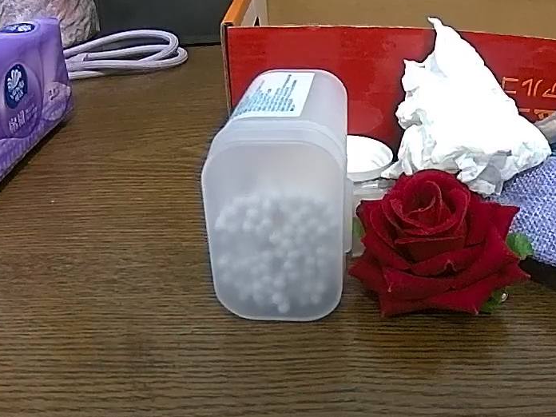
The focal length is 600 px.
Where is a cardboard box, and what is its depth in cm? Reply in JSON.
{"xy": [554, 43], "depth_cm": 24.9}
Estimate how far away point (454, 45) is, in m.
0.24
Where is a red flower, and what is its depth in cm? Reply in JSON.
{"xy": [434, 242], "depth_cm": 18.7}
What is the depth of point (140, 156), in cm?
30.2
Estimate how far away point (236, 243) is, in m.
0.18
